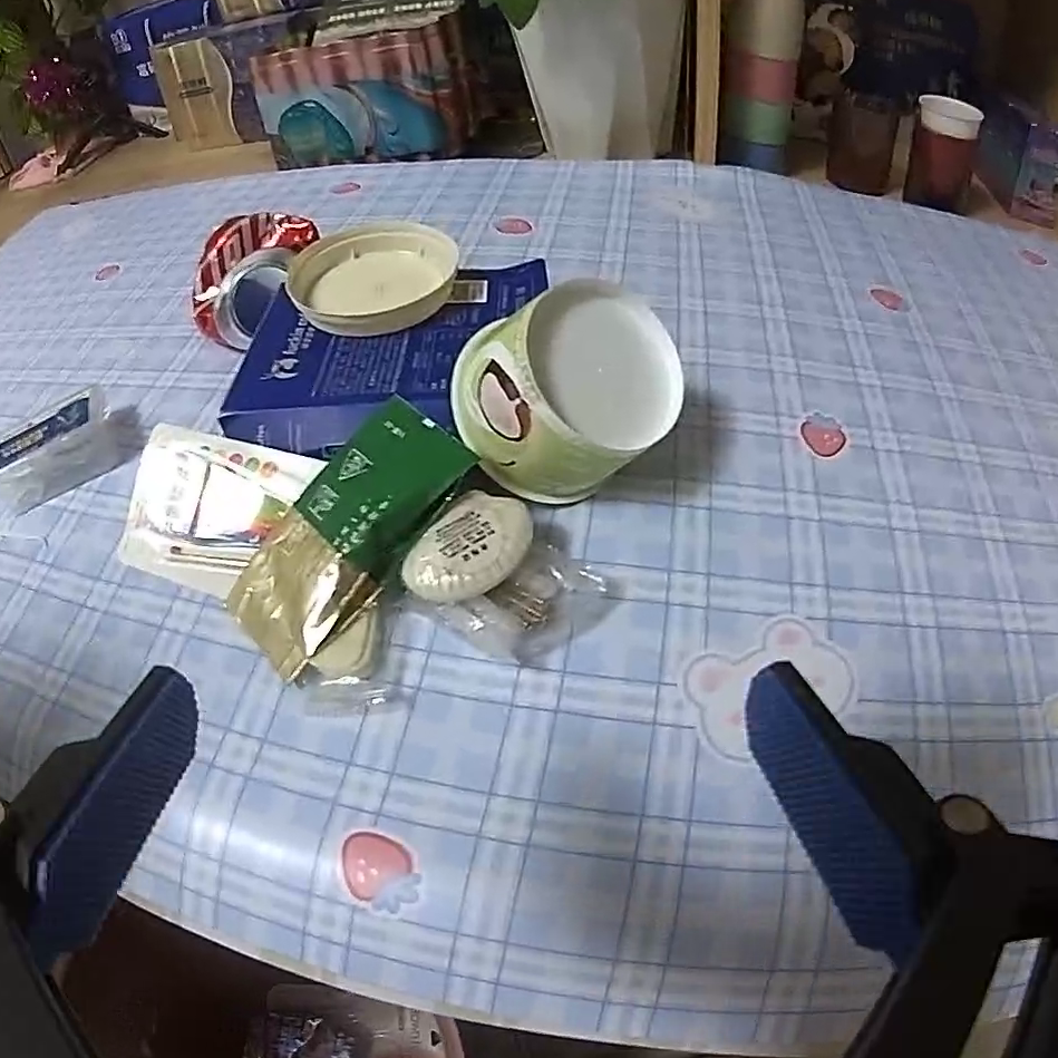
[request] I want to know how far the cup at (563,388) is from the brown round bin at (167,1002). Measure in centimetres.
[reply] 50.6 centimetres
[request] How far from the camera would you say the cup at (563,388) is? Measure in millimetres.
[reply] 252 millimetres
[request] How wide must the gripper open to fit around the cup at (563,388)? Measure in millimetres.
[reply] 92 millimetres
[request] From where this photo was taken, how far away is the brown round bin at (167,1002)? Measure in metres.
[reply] 0.361 metres
